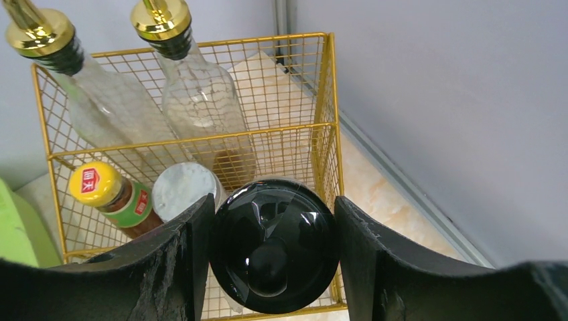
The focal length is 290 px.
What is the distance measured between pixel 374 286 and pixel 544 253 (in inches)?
14.62

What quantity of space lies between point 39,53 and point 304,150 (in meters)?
0.347

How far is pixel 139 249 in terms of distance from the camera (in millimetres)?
81

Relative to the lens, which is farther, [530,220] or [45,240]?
[45,240]

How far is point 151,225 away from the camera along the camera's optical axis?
0.900 feet

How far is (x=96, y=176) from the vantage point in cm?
20.8

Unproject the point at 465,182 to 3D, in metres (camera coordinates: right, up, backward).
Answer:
(0.239, -0.027, -0.378)

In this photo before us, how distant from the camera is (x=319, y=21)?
449mm

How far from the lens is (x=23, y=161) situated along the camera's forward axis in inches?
16.92

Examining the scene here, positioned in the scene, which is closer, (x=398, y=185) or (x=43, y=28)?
(x=43, y=28)

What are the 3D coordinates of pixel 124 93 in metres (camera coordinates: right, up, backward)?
(-0.129, 0.055, -0.231)

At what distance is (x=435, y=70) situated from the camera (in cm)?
32.2

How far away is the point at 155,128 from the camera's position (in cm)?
26.2

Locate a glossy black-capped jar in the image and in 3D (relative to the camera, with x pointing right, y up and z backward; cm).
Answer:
[274, 255], at (-0.4, -3.9, -12.1)

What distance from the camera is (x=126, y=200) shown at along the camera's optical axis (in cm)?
23.3

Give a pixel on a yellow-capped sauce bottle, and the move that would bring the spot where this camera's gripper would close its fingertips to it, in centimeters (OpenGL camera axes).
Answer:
[106, 193], offset (-12.5, -0.2, -5.9)

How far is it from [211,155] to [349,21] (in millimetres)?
270

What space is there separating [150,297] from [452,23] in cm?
32.7

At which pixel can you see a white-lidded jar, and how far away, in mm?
(185,190), 245 mm

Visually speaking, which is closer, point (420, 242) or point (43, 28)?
point (43, 28)
